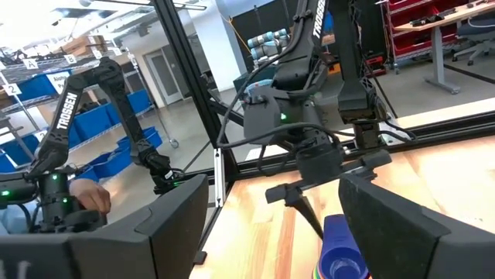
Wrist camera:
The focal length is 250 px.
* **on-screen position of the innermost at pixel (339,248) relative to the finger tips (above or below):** below
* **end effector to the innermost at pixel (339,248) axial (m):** 0.139
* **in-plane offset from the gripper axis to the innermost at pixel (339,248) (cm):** right by 9.9, then down by 17.0
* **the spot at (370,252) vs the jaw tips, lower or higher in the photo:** lower
